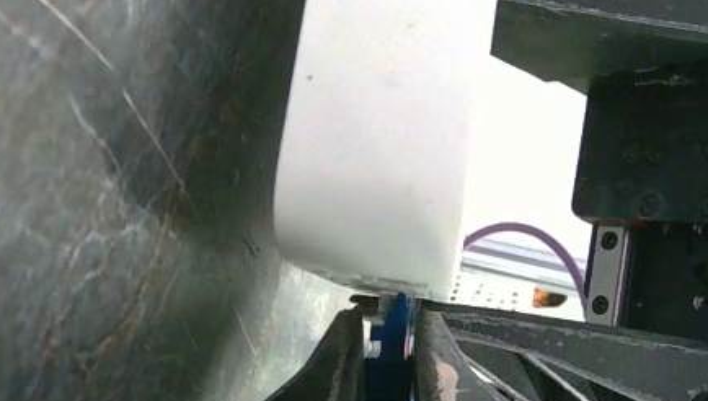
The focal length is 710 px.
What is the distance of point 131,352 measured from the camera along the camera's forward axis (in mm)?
92

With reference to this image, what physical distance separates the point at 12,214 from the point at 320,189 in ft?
0.109

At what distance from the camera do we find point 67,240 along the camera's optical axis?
73 millimetres

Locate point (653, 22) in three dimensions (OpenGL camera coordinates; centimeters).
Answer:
(7.1, 4.3, -16.5)

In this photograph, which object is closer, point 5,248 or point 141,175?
point 5,248

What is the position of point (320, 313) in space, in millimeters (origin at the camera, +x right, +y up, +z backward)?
(-9, -33, -205)

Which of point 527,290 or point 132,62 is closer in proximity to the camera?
point 132,62

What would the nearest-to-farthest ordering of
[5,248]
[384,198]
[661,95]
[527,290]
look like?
[5,248], [384,198], [661,95], [527,290]

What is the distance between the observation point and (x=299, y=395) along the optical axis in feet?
0.311

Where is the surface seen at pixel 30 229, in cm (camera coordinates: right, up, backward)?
(-3.0, -0.3, -6.7)

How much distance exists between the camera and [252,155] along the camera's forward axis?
121 millimetres

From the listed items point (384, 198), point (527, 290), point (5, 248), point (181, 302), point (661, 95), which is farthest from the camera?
point (527, 290)

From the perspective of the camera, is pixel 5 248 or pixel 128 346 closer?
pixel 5 248

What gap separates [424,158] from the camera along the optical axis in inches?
3.22

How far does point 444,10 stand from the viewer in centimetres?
8.1

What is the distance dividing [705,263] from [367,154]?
15.3 centimetres

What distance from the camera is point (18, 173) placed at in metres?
0.063

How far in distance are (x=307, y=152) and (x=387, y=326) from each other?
0.053 metres

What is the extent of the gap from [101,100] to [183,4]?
0.063 ft

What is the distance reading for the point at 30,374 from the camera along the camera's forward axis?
0.233 feet

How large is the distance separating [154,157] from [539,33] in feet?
0.403

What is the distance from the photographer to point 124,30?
76mm

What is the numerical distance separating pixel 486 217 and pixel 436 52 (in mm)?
650
